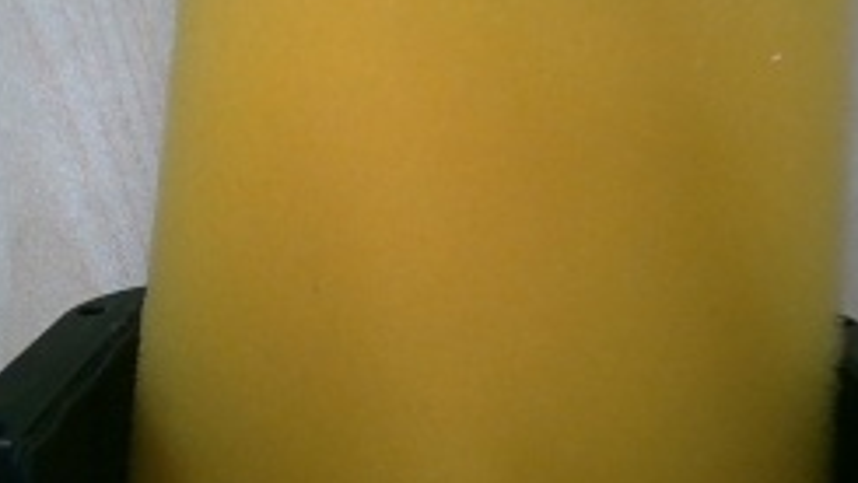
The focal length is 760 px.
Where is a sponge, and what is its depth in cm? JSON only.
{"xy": [492, 309], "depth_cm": 6.2}
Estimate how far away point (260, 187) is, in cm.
6.4
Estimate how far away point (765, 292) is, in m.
0.064
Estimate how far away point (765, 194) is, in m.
0.064
